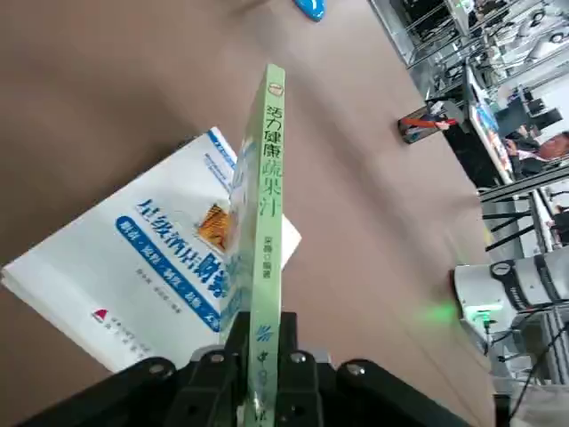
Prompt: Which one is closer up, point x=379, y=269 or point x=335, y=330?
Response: point x=335, y=330

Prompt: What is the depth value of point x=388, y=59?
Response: 1113 mm

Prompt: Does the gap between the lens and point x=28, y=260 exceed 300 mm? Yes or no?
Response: no

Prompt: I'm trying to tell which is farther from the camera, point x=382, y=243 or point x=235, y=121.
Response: point x=382, y=243

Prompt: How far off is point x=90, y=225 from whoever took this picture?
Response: 267 mm

